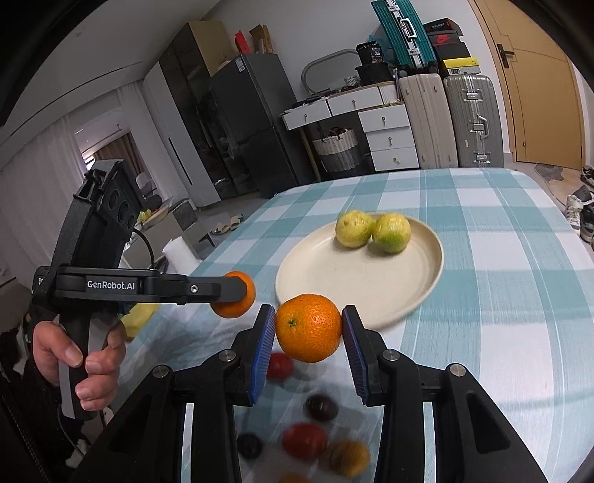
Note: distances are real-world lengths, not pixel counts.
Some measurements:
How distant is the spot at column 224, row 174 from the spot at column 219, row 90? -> 3.5 ft
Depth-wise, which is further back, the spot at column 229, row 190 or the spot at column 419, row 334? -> the spot at column 229, row 190
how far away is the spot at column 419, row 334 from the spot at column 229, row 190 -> 9.3 ft
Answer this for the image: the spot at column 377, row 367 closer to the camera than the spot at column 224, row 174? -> yes
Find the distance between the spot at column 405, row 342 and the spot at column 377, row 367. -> 0.4 ft
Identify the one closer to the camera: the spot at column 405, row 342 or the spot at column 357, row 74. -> the spot at column 405, row 342
